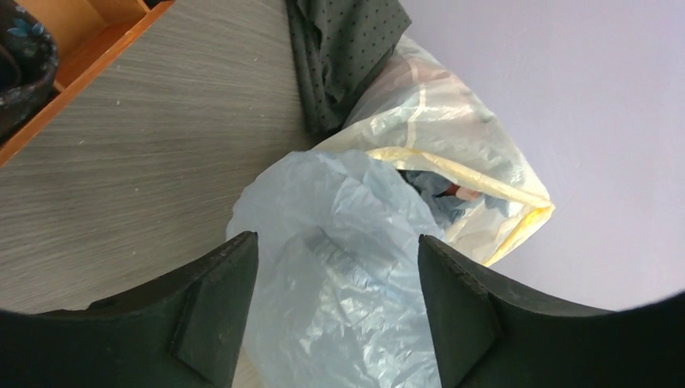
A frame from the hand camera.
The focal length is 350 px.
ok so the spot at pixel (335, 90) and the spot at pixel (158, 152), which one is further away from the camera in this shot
spot at pixel (335, 90)
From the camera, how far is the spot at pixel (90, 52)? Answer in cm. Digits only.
23.0
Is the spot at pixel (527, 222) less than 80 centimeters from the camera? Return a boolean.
True
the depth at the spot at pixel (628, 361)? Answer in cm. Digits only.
4.5
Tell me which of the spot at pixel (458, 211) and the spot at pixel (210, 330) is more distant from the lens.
spot at pixel (458, 211)
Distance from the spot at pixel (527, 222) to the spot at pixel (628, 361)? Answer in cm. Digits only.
48.5
